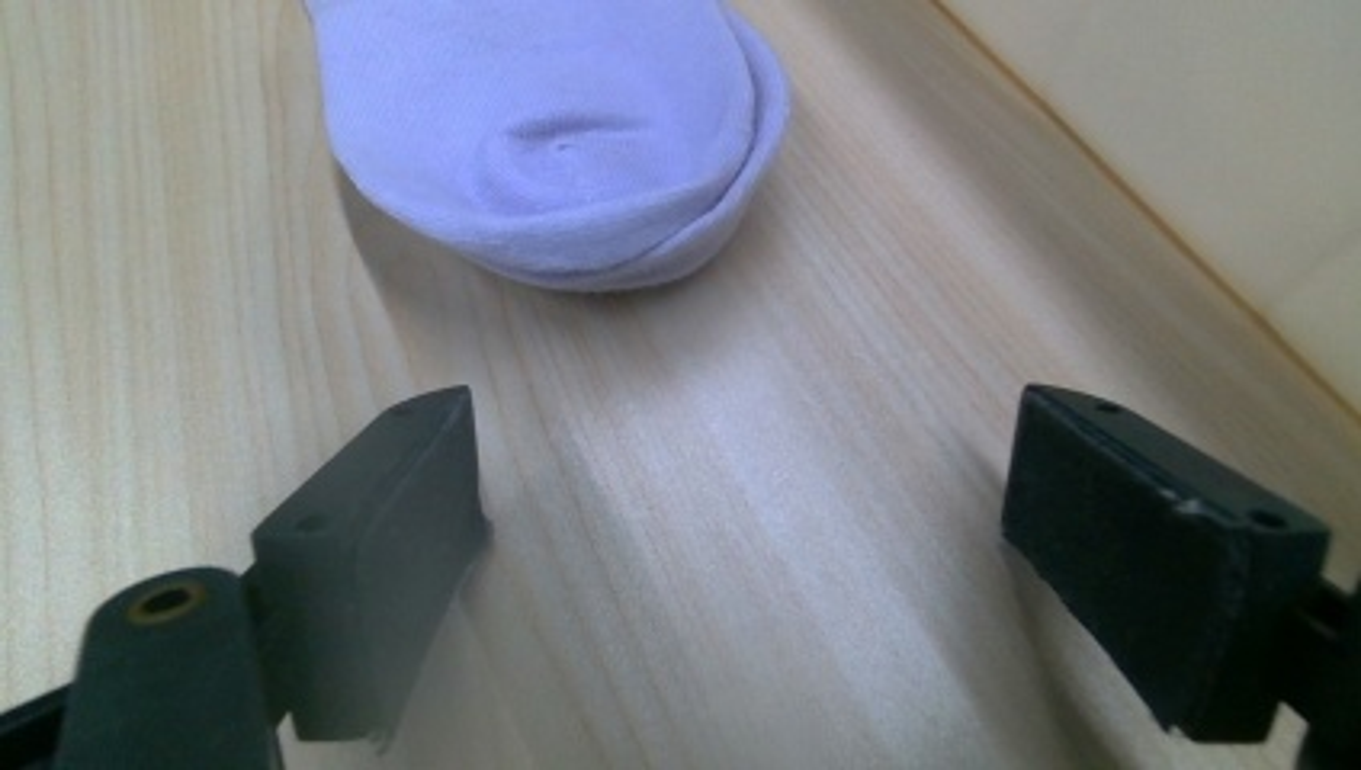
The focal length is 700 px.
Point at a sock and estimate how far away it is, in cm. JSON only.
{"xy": [553, 129], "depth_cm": 12.5}
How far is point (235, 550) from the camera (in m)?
0.101
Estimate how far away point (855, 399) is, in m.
0.112
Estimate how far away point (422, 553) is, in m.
0.074
